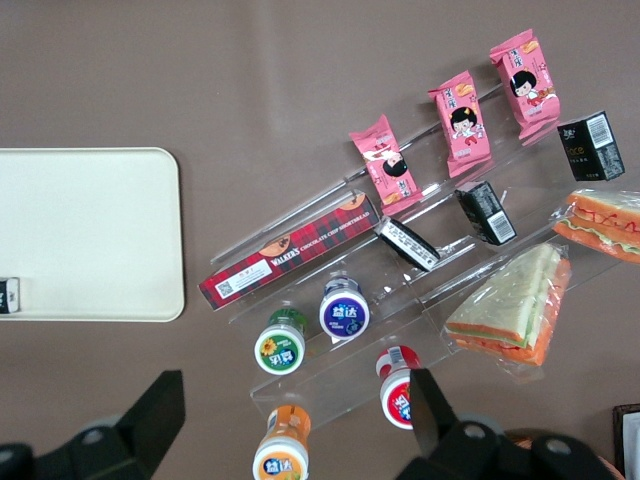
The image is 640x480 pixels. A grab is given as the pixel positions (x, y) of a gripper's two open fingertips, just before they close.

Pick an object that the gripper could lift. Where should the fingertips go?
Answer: [[465, 232], [502, 198]]

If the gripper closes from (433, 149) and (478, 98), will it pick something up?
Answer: Yes

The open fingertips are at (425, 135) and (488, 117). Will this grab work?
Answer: Yes

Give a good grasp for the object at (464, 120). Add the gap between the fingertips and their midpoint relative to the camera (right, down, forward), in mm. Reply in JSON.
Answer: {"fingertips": [[430, 135], [482, 114]], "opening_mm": 74, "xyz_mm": [178, -155, 516]}

